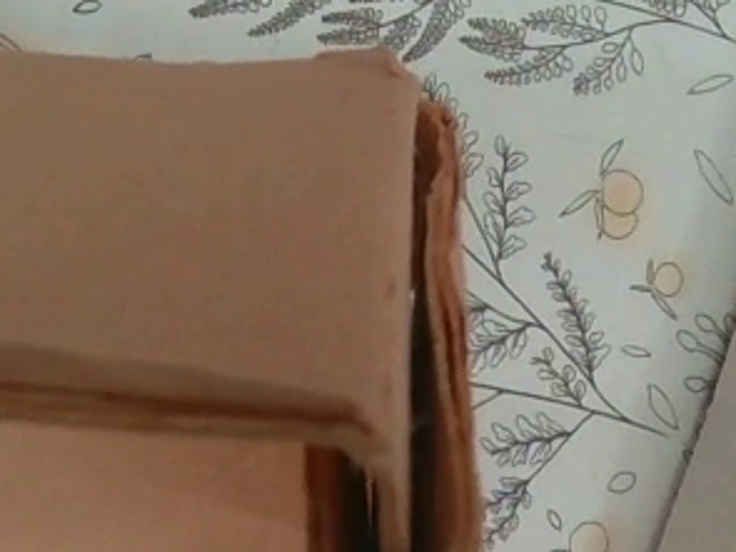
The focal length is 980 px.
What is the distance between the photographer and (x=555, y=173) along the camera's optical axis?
187 millimetres

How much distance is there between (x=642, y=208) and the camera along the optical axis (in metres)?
0.194

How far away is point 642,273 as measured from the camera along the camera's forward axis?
0.636 feet

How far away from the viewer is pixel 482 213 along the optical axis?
7.21 inches

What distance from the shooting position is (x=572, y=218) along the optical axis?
189 mm

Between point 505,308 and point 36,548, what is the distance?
9.4 centimetres

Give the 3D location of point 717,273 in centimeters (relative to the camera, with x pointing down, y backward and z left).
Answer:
(0.0, -19.9, -7.2)

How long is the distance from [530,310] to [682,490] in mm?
49

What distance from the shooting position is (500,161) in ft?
0.603

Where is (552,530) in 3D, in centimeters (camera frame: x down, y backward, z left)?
(5.0, -19.0, -3.6)

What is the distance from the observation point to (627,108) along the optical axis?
0.192 m

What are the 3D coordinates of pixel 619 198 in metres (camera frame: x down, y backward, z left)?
(-0.015, -0.192, -0.049)

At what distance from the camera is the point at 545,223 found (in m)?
0.187

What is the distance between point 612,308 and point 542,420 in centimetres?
2.6

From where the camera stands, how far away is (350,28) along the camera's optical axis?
17.4cm
